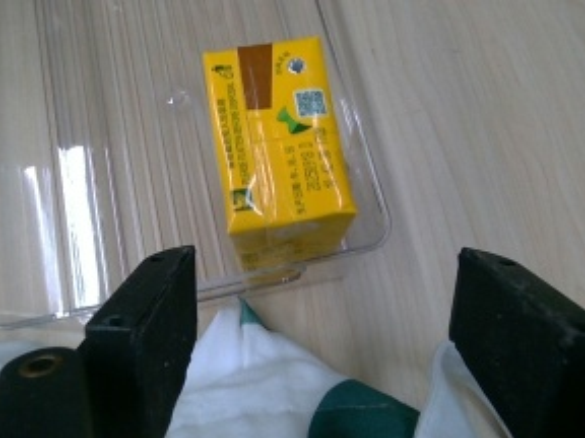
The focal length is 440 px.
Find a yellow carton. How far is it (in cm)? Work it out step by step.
Position in the image: (289, 205)
Opposite edges: (220, 163), (340, 142)
Apparent size = √((340 − 220)² + (163 − 142)²) = 122 px
True size ≈ 3.8 cm
Depth = focal length × true size ÷ apparent size = 440 × 3.8 ÷ 122 = 13.7 cm
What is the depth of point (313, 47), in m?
0.146
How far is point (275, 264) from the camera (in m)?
0.177
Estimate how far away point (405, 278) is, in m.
0.245
